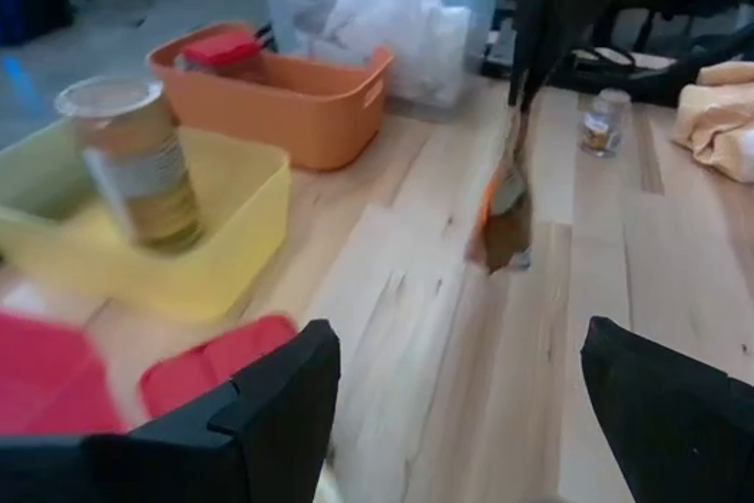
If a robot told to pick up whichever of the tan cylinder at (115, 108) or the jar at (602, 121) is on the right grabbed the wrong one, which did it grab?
The tan cylinder.
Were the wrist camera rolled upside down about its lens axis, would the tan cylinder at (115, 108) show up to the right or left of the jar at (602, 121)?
Right.
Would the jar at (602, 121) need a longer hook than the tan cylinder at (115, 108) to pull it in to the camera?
Yes.
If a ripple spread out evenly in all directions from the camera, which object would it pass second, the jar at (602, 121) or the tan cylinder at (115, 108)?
The jar.
